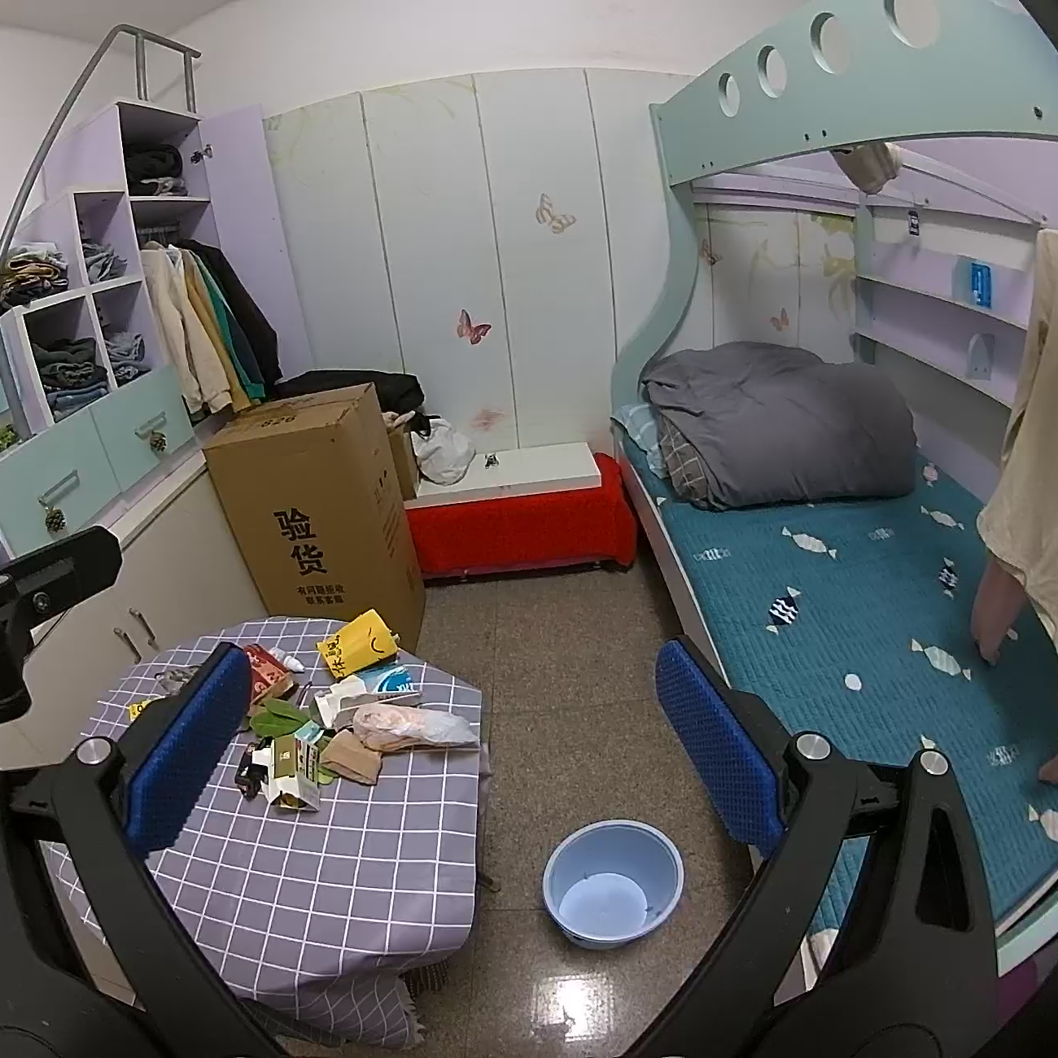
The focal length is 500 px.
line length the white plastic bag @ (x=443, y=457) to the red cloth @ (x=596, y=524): 22.7 inches
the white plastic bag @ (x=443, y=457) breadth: 9.3 inches
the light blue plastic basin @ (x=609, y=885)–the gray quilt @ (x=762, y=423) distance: 47.8 inches
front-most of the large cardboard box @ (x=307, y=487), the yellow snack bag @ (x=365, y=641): the yellow snack bag
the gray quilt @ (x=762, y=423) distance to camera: 46.6 inches
